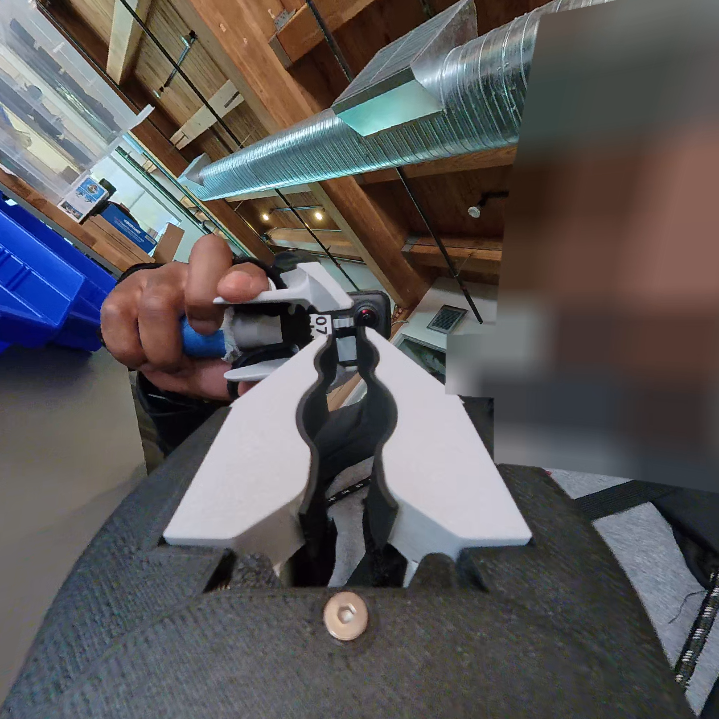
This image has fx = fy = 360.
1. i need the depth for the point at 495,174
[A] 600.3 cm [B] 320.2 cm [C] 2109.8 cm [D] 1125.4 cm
B
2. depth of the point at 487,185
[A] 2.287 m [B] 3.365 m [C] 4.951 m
B
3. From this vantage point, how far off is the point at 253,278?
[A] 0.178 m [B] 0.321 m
A
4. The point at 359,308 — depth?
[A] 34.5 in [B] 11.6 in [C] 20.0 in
B
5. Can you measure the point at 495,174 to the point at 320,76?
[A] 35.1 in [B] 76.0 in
B
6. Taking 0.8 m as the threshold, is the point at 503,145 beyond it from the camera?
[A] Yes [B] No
A
